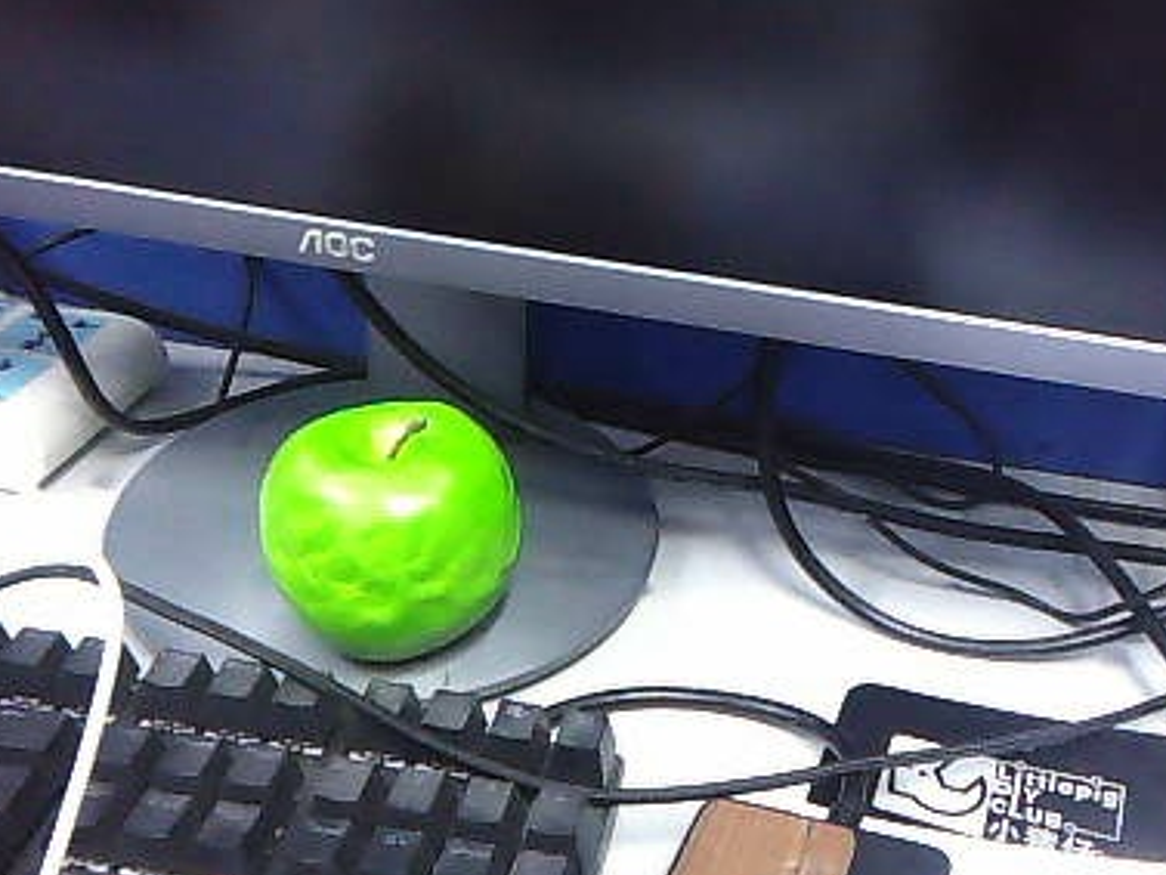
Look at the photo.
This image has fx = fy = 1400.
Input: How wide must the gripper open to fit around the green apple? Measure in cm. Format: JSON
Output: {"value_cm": 7.7}
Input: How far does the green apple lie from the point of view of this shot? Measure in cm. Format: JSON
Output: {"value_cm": 41.5}
